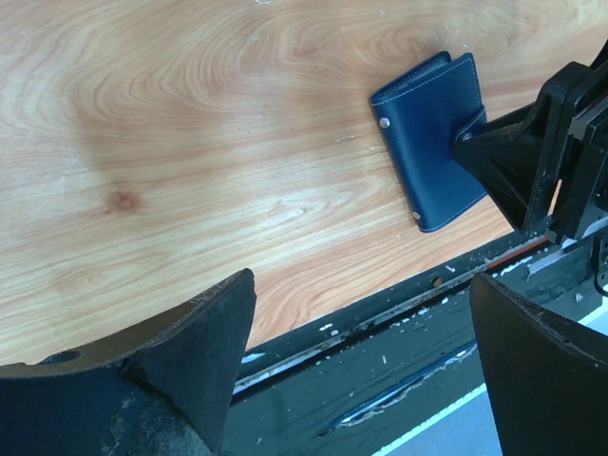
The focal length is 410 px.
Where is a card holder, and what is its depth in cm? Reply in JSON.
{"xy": [427, 104], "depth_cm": 26.7}
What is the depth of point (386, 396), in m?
0.344
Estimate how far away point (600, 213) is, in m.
0.210
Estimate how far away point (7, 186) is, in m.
0.183
